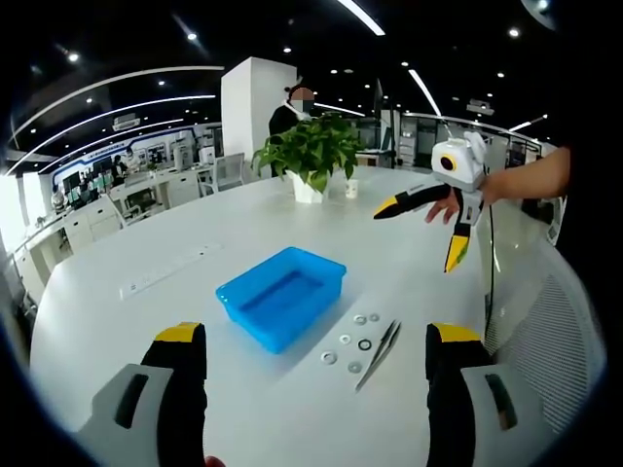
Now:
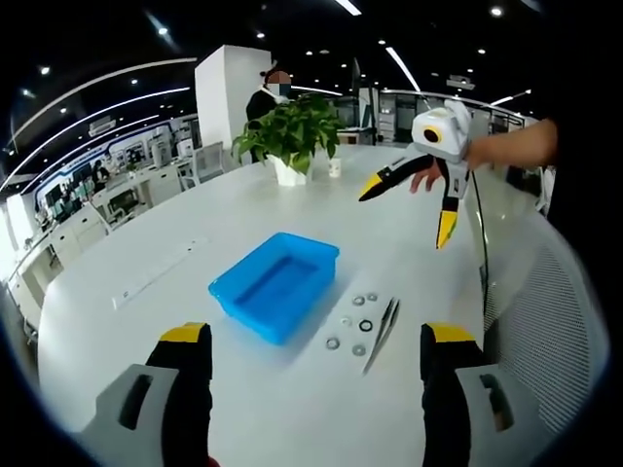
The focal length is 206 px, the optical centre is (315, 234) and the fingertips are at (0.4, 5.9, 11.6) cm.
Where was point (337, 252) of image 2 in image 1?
[344, 271]
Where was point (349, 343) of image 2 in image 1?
[346, 360]
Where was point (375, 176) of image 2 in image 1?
[391, 198]
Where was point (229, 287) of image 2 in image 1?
[236, 293]
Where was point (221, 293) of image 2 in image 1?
[228, 298]
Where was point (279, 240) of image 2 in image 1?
[290, 254]
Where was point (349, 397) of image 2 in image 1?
[340, 411]
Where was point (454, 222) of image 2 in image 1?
[464, 247]
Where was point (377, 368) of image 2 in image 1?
[371, 384]
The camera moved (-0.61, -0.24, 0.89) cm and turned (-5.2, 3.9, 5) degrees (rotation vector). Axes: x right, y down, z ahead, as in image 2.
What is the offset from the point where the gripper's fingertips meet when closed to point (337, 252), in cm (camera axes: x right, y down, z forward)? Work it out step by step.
Same point in image 1: (344, 271)
Lens distortion: small
With the camera's turn undone = (344, 271) rotated by (5.2, -3.9, -5) degrees = (332, 250)
Shift in x = 332 - 337 = -5 px, too small to triangulate
Depth ≈ 30.5 cm
Right of the camera = (x - centre x) * depth / focal length = (337 - 315) * 30.5 / 206 = 3.3 cm
Down from the camera = (y - centre y) * depth / focal length = (252 - 234) * 30.5 / 206 = 2.7 cm
Offset = (right, down, depth) - fingertips = (3.3, 2.7, 30.5) - (0.4, 5.9, 11.6) = (2.9, -3.2, 18.9) cm
Would closing now pinch that exact spot? no
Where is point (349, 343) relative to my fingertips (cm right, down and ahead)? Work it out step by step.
Same point in image 1: (346, 360)
Lens distortion: too large to triangulate
Depth ≈ 22.4 cm
Right of the camera ≈ 4.2 cm
Down from the camera ≈ 13.4 cm
Offset = (right, down, depth) - fingertips = (4.2, 13.4, 22.4) - (0.4, 5.9, 11.6) = (3.8, 7.5, 10.8) cm
Would closing now pinch that exact spot? no
